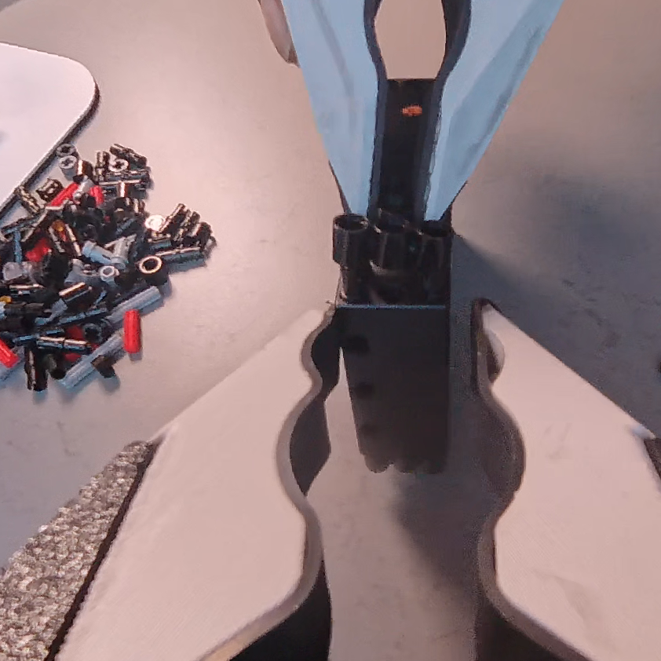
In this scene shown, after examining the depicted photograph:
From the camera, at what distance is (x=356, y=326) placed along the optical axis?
0.443ft

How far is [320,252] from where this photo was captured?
242 mm

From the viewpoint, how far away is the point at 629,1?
0.997ft

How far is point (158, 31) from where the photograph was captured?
331 millimetres

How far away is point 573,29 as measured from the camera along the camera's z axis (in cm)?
29.7

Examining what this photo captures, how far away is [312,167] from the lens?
0.268m

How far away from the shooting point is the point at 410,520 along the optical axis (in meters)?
0.180

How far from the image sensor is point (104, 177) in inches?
10.70

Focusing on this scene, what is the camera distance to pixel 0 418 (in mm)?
219
